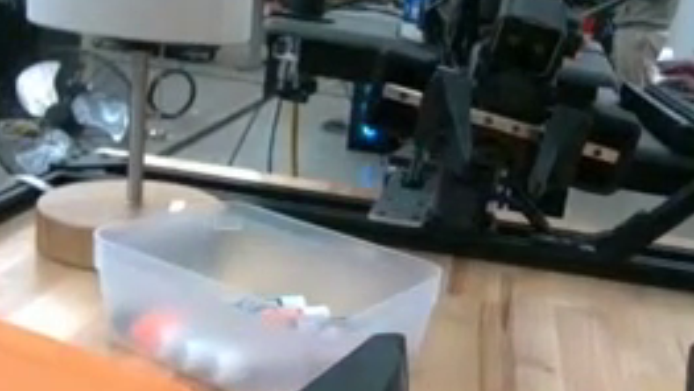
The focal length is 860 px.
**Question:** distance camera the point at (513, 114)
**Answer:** roughly 506mm

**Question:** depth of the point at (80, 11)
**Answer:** roughly 565mm

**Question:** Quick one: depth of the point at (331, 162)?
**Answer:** roughly 631mm

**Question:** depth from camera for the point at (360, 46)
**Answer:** roughly 563mm

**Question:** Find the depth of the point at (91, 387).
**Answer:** roughly 366mm

